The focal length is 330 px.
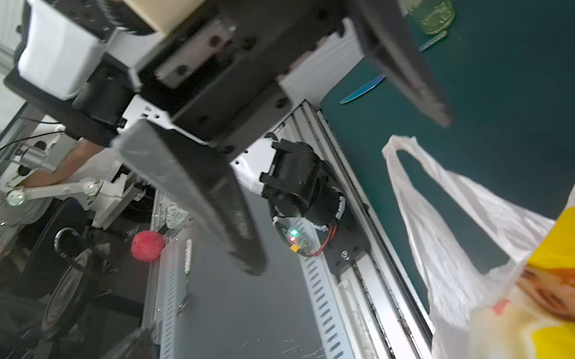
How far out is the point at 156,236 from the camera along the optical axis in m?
0.884

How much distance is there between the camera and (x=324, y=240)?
1.671 ft

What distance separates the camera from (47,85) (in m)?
0.361

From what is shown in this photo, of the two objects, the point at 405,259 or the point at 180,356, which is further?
the point at 180,356

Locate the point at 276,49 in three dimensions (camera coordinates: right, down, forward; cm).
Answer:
(-0.5, -6.1, 16.2)

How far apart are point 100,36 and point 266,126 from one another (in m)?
0.225

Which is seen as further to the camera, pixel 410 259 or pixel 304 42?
pixel 410 259

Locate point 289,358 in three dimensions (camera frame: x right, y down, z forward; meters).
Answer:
(0.005, 0.231, 0.468)

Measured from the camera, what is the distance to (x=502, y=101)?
0.418 m

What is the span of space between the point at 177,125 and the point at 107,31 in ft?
0.653

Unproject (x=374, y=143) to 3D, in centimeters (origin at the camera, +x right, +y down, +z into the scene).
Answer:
(14.9, -5.7, 54.4)

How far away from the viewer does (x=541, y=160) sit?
0.356 m

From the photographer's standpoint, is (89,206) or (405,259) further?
(89,206)

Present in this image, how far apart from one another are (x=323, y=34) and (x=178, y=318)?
663 mm

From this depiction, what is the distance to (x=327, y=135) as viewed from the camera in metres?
0.638

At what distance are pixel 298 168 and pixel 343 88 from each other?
30.6 cm

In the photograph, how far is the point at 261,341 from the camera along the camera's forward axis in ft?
1.692

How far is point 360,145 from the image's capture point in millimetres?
563

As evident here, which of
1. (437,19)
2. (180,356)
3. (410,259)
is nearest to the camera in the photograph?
(410,259)

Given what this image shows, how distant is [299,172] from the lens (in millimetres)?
436

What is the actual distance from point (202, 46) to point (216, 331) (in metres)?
0.544

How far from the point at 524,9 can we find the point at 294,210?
0.442 meters

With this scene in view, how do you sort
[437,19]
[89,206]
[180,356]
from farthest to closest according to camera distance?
[89,206] → [180,356] → [437,19]
